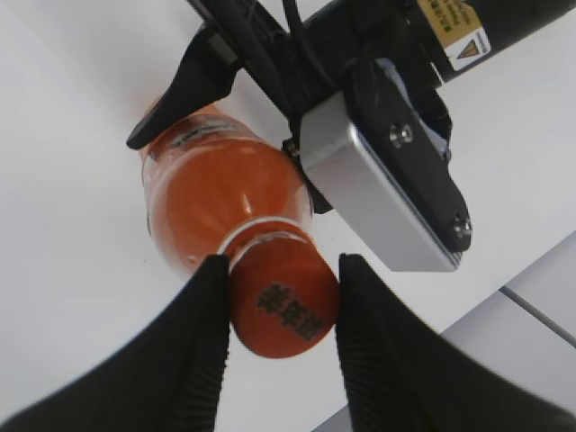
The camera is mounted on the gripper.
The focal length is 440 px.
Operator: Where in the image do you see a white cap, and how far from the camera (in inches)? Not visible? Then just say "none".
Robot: none
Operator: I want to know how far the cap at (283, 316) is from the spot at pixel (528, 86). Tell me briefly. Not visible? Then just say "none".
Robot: Best guess: 16.8 inches.
